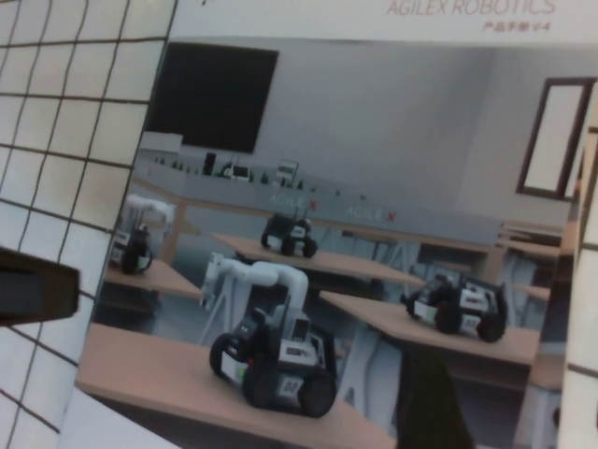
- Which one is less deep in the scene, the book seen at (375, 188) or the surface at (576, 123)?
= surface at (576, 123)
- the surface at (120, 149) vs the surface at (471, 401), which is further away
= surface at (120, 149)
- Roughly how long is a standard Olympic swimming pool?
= An Olympic swimming pool is 50 metres long.
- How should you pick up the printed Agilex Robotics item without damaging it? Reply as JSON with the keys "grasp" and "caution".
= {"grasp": "pinch it gently by an edge", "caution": "avoid creasing or tearing the printed cover"}
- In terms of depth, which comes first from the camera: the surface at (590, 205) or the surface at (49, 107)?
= surface at (590, 205)
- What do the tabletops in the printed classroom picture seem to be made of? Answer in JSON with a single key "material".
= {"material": "wood or wood-look laminate"}
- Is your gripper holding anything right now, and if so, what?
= Nothing that can be seen
